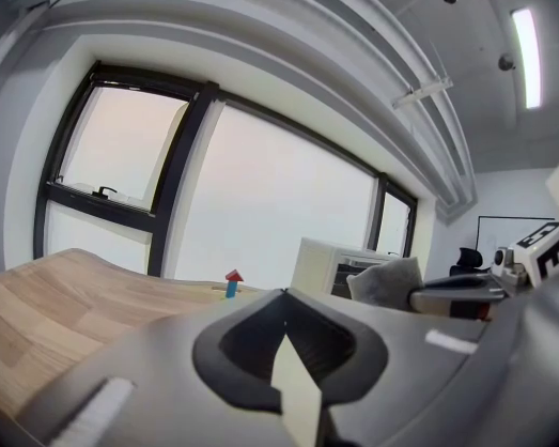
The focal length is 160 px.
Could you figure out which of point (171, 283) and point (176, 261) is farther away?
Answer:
point (176, 261)
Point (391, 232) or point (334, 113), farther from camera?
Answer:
point (391, 232)
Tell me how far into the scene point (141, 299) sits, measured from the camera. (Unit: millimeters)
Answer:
355 millimetres
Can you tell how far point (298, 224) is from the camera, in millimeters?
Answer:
1128 millimetres
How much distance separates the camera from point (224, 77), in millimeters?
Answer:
683 millimetres
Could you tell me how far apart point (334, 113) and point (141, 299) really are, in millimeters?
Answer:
1249 millimetres
